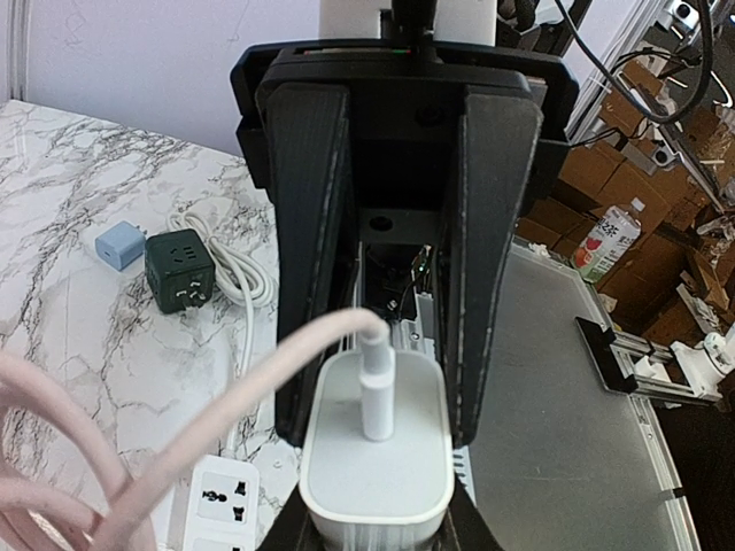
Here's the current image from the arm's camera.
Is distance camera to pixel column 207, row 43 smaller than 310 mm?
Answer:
Nope
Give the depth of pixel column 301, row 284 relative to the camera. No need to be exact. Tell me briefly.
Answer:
77 mm.
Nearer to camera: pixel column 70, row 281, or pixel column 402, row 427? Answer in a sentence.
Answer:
Pixel column 402, row 427 is nearer.
